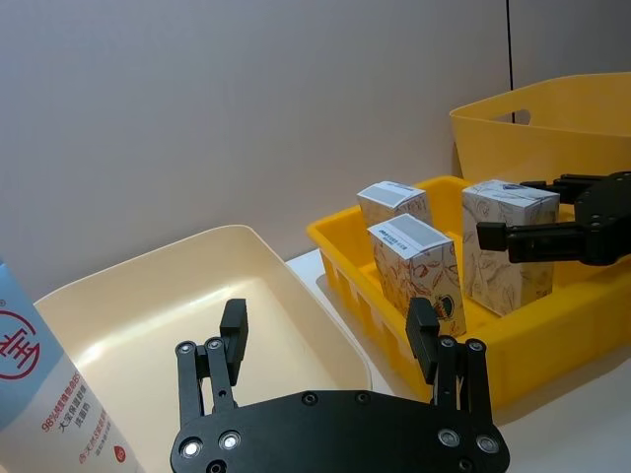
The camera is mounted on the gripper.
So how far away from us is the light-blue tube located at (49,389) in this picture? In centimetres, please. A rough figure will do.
20
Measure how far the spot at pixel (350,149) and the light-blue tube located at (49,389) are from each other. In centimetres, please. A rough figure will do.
40
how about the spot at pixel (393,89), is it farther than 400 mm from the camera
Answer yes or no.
yes
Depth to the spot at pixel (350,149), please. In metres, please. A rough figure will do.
0.50
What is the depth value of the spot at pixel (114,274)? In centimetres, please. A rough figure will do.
43
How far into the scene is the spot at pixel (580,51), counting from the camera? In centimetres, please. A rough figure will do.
59
